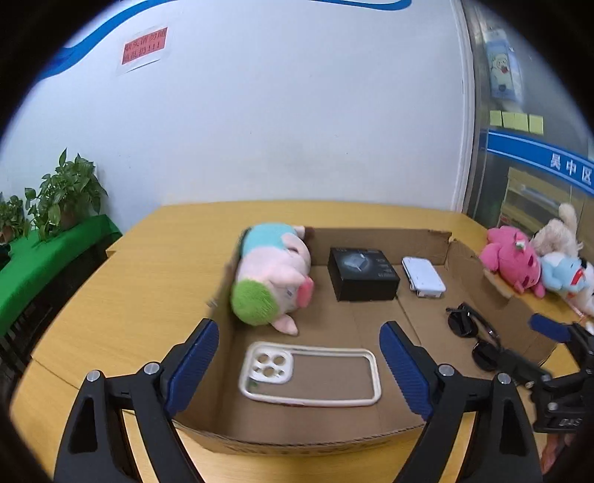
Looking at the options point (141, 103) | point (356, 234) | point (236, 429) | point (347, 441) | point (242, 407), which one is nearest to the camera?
point (347, 441)

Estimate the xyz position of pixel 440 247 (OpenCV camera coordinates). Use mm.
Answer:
(315, -20, 436)

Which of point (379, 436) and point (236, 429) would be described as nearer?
point (379, 436)

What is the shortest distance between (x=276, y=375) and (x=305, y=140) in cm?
74.8

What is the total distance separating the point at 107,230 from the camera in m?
0.794

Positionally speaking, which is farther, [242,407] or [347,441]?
[242,407]

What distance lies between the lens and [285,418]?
0.187 metres

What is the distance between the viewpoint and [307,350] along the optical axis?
26.4 cm

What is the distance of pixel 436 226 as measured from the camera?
688 millimetres

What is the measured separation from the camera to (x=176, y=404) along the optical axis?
0.060 meters

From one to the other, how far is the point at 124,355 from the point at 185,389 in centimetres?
26.7

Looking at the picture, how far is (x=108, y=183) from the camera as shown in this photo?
0.723m

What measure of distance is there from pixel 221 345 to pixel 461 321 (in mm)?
348

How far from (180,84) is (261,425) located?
0.977m

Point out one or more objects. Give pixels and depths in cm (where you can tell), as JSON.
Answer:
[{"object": "clear phone case", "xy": [310, 373]}, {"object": "green bench", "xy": [59, 254]}, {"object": "round yellow table", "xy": [123, 297], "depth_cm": 32.6}, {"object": "pink pig plush", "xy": [275, 275], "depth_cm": 25.9}, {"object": "black carton", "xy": [362, 273], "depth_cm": 34.0}, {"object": "white power bank", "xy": [423, 281], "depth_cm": 35.2}]

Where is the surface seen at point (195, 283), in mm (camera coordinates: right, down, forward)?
(-184, 49, 379)

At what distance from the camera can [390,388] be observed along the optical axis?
21.5cm

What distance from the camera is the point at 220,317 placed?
0.234m
